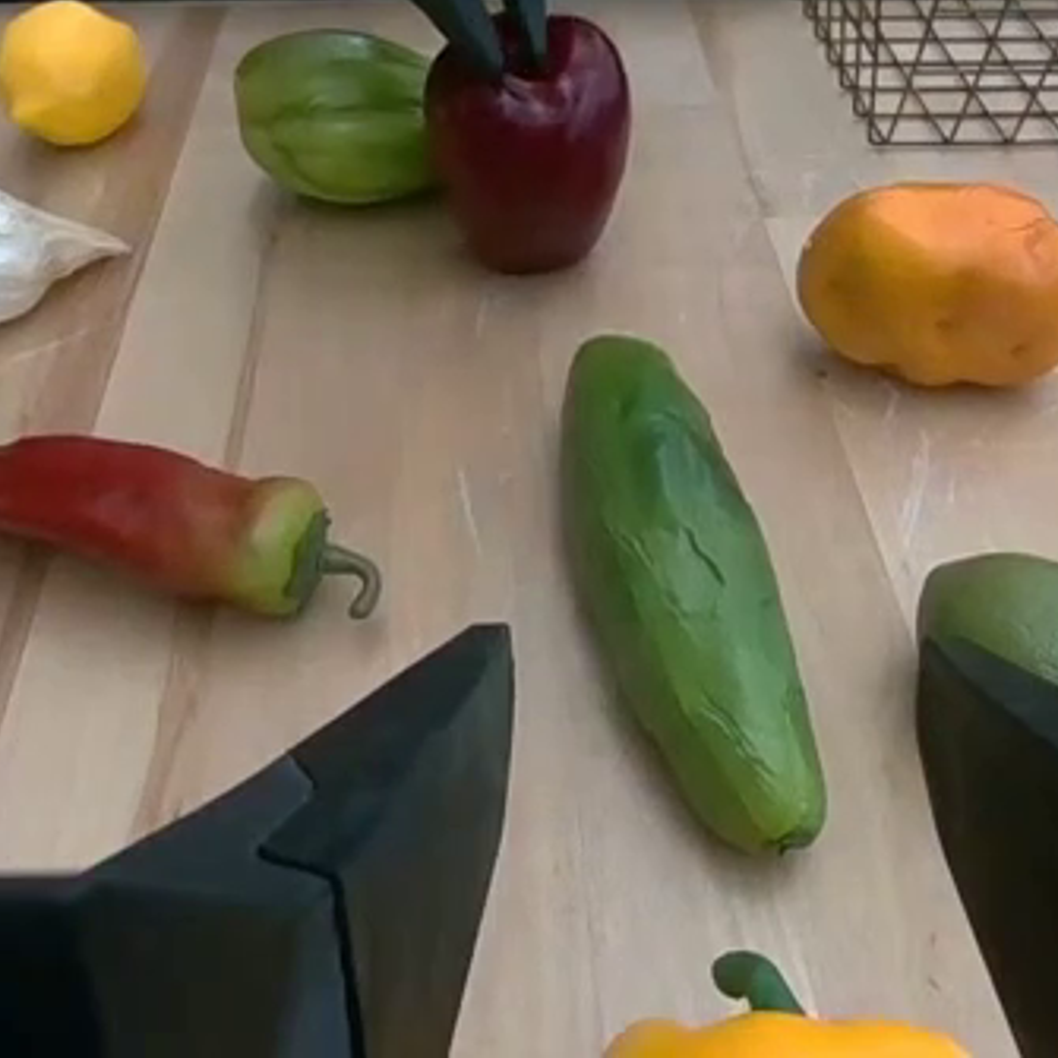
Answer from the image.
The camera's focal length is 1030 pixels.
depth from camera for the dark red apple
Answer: ~324 mm
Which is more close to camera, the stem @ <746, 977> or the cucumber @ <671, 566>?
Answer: the stem
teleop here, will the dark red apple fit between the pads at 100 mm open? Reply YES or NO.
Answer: YES
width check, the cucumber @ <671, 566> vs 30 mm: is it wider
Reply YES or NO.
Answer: YES
